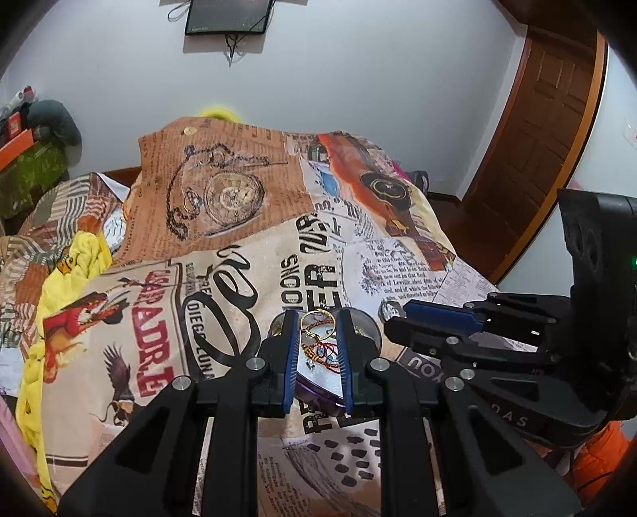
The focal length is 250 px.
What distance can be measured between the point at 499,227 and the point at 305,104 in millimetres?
1683

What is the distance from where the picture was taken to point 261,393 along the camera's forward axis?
68 mm

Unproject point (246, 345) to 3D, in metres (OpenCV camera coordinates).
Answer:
(-0.072, 0.088, 0.222)

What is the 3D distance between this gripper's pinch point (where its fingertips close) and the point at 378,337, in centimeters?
10.6

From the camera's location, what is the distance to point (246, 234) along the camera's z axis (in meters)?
0.430

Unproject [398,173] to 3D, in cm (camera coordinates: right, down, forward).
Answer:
(24.4, -25.5, 69.8)

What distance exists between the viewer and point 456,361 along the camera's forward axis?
97 mm

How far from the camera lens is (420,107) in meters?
1.333

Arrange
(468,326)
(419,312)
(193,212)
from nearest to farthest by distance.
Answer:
1. (468,326)
2. (419,312)
3. (193,212)

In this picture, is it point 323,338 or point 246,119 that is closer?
point 323,338

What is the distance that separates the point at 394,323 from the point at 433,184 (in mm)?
2076

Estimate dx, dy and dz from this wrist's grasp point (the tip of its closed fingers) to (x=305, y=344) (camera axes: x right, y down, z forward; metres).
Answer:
(-0.012, 0.043, 0.074)

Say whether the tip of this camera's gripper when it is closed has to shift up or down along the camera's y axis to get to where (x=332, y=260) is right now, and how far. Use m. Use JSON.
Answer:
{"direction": "up", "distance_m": 0.029}

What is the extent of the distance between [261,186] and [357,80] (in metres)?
1.127

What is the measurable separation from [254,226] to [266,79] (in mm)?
1053

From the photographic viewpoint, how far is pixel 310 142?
2.368ft

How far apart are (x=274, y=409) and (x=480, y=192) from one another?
88.93 inches

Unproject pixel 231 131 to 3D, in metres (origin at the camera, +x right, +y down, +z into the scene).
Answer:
(-0.239, -0.340, 0.576)

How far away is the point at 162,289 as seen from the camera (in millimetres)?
259

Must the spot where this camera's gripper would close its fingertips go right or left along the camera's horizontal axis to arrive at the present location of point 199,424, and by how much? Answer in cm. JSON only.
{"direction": "left", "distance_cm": 3.8}

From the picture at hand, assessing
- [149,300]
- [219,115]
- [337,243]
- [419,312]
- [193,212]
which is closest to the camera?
[419,312]

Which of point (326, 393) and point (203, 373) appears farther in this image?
point (203, 373)

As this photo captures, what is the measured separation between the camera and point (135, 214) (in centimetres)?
41.5

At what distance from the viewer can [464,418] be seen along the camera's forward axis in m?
0.048

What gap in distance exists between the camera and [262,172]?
0.509 metres

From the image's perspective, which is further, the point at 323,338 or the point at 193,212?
the point at 193,212

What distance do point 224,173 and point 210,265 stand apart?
0.244 metres
